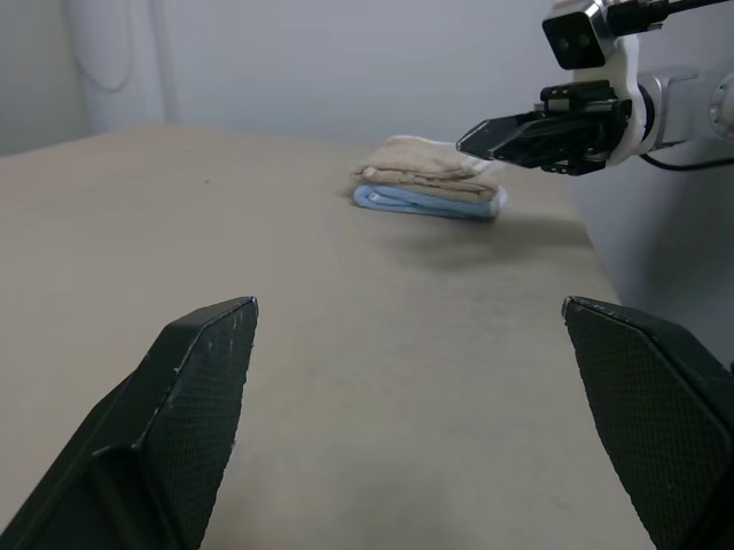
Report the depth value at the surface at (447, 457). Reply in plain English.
From the viewpoint of this photo, the surface at (447, 457) is 8.3 inches away.
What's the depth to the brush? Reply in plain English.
This photo doesn't show any brush.
